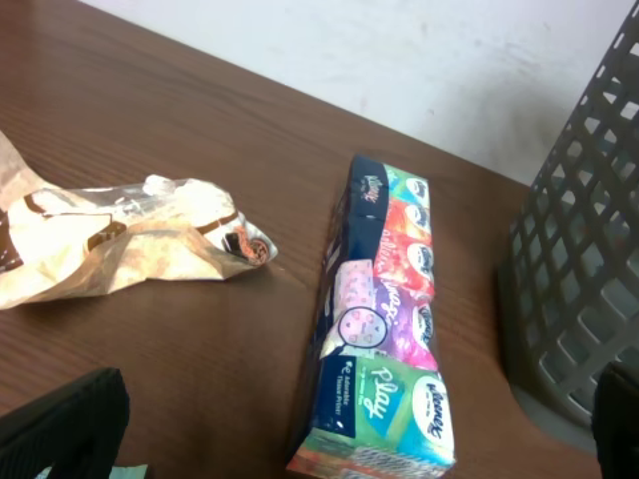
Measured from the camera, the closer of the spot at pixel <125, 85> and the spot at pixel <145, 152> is the spot at pixel <145, 152>.
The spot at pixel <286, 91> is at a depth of 0.60 meters.
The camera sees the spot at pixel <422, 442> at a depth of 0.20 meters.
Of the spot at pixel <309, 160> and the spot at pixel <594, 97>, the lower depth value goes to the spot at pixel <594, 97>.
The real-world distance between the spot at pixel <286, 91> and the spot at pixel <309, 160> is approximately 0.17 meters.
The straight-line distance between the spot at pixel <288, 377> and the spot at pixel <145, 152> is 0.25 meters.
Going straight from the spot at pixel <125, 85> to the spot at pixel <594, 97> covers 0.45 meters.
